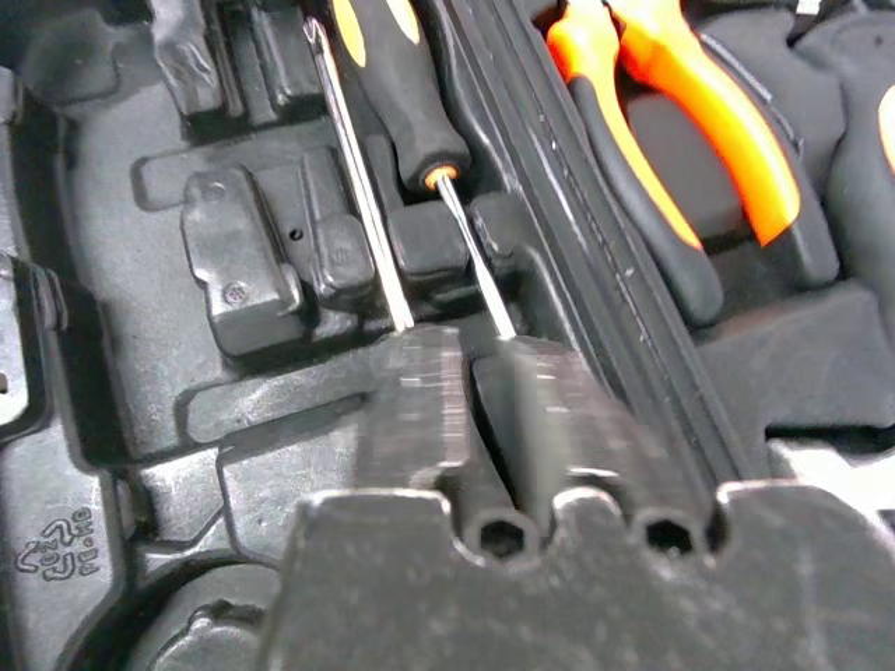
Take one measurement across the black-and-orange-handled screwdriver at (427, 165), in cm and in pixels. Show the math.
Physical span ≈ 1.9 cm
Opposite edges: (401, 177), (467, 149)
Span in the image = sqrt((467 - 401)^2 + (177 - 149)^2) = 72 px
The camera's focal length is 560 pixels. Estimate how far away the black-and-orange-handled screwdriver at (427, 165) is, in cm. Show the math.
Depth = focal length * physical span / span in the image = 560 * 1.9 / 72 = 14.8 cm
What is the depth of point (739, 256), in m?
0.15
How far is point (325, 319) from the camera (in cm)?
13.7
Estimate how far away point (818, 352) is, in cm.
13.4
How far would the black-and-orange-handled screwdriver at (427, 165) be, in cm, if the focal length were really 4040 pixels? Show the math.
Depth = focal length * physical span / span in the image = 4040 * 1.9 / 72 = 106.6 cm
